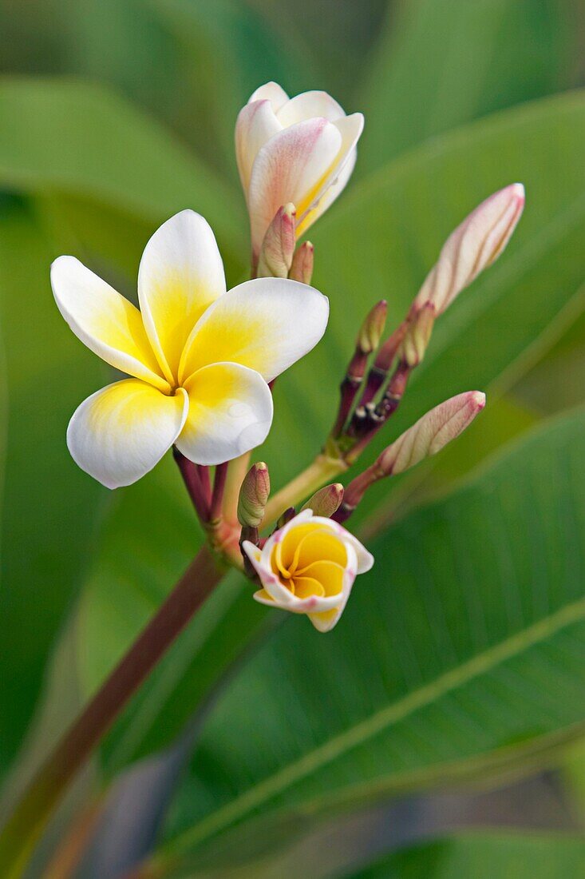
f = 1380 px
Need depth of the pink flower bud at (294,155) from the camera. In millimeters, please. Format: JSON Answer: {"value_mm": 321}
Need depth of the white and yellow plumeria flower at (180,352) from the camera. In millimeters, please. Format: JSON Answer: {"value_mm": 313}
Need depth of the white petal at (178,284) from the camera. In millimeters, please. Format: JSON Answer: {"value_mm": 314}
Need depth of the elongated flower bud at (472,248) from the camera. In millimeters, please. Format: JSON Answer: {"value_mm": 343}
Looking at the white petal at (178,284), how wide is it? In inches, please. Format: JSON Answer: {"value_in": 0.8}
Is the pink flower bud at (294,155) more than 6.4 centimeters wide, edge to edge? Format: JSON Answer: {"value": false}
